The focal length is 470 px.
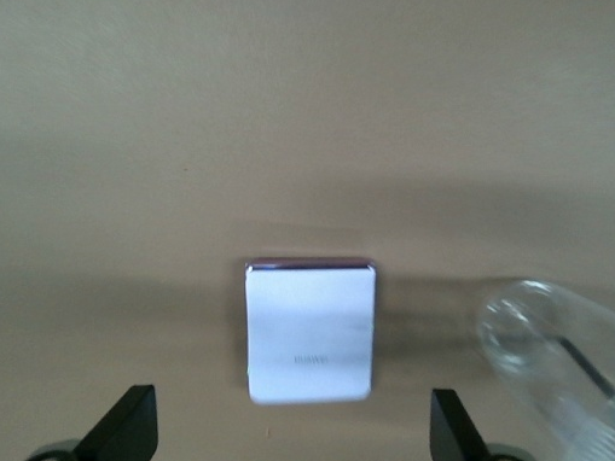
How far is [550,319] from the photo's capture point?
288 mm

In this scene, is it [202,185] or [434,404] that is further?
[202,185]

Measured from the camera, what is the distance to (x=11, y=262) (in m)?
0.280

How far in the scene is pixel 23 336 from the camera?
0.953 feet

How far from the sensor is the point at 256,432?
0.307m

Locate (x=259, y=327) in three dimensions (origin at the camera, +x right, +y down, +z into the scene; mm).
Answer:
(-28, 57, 275)

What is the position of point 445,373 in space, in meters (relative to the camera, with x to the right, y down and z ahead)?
(0.089, 0.092, 0.297)

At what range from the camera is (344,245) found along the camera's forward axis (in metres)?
0.278

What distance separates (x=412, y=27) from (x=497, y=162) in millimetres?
90

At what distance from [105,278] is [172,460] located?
13.0 centimetres

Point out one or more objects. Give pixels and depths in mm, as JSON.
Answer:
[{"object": "phone", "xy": [311, 330], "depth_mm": 276}]

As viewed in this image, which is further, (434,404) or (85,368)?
(85,368)

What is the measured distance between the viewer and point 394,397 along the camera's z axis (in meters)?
0.301

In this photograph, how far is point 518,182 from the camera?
0.880ft

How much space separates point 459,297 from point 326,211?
99mm

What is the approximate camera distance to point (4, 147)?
0.265 meters

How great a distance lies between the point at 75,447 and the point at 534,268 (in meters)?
0.257
